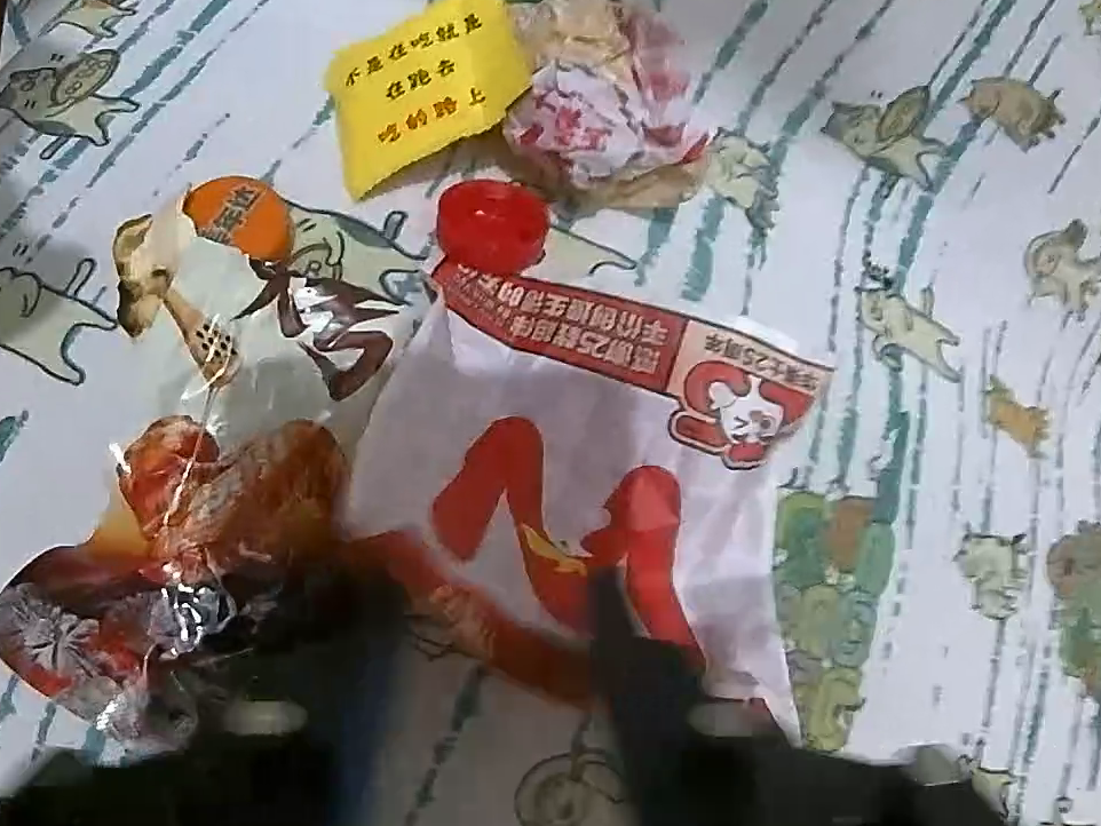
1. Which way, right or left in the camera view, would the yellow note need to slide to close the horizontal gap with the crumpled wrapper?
Right.
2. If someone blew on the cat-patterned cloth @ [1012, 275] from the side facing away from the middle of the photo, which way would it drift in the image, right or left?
Left.
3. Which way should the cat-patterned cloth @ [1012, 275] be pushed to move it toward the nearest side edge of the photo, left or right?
Right.
